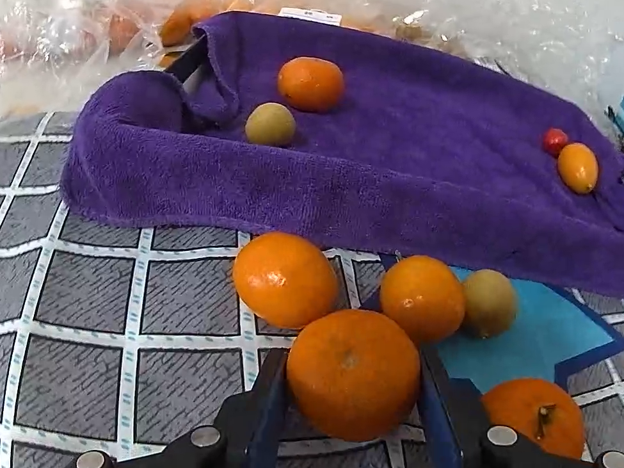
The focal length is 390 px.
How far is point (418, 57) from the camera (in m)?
0.291
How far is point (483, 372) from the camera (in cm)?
14.5
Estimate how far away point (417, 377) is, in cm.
10.8
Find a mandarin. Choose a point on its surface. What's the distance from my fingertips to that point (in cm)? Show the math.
Where the fingertips would meet: at (352, 364), depth ≈ 13.1 cm
Mandarin: at (352, 374), depth ≈ 10.1 cm
Forward = object depth - fingertip depth = 10.1 - 13.1 = -3.0 cm
Right of the fingertips ≈ 0.0 cm
Down from the fingertips ≈ -0.5 cm
Total distance = sqrt(forward^2 + right^2 + down^2) = sqrt((-3.0)^2 + 0.0^2 + (-0.5)^2) = 3.0 cm
